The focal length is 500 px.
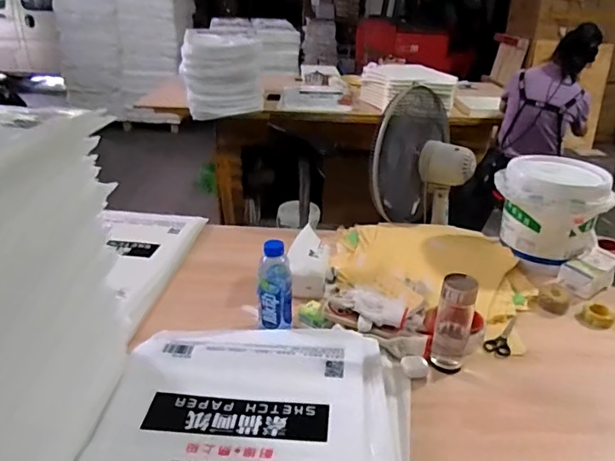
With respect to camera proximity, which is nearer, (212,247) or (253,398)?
(253,398)

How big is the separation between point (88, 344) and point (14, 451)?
0.17 meters

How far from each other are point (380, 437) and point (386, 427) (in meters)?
0.03

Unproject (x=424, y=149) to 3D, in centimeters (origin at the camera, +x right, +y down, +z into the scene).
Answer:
(34.0, -23.6, 143.1)

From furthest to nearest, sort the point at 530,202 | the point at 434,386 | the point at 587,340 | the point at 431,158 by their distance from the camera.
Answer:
the point at 431,158 → the point at 530,202 → the point at 587,340 → the point at 434,386

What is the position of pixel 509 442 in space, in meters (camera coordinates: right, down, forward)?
(0.320, 0.336, 0.772)

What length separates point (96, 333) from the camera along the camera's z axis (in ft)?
2.44

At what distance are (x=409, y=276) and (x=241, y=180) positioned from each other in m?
1.67

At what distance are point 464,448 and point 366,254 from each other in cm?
56.4

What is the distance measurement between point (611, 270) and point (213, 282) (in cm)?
95.6

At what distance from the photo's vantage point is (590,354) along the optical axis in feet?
3.13

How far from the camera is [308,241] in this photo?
3.785 feet

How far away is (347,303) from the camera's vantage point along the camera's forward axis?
3.365 feet

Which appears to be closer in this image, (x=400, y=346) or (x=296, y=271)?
(x=400, y=346)

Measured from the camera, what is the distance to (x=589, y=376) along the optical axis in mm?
890

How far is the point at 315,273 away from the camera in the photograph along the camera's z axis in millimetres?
1118

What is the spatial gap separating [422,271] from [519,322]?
240 mm

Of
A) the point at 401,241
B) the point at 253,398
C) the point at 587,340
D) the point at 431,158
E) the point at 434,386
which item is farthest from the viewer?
the point at 431,158

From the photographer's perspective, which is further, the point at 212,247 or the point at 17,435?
the point at 212,247

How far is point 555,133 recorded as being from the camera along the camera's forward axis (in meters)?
2.18

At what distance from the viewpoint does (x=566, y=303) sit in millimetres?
1088

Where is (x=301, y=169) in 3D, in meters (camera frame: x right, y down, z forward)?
(-0.027, -0.292, 2.393)

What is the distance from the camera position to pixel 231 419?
76.7cm
